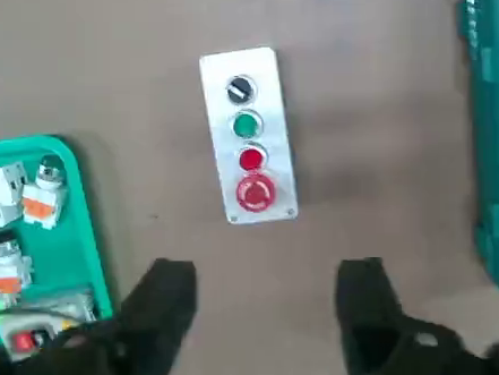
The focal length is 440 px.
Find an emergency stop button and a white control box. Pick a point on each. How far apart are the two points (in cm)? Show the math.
Emergency stop button: pixel (256, 187), depth ≈ 41.7 cm
White control box: pixel (241, 82), depth ≈ 40.3 cm
Offset in the image plane ≈ 9.9 cm
Depth offset = 41.7 - 40.3 = 1.4 cm
Straight-line distance = sqrt(offset in the image plane^2 + depth offset^2) = sqrt(9.9^2 + 1.4^2) = 10.0 cm
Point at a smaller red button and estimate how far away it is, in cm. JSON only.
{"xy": [251, 159], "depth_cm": 41.8}
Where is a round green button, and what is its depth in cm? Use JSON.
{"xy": [246, 125], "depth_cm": 41.1}
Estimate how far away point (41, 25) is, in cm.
47.6
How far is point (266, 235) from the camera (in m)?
0.517
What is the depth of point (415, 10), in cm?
46.1
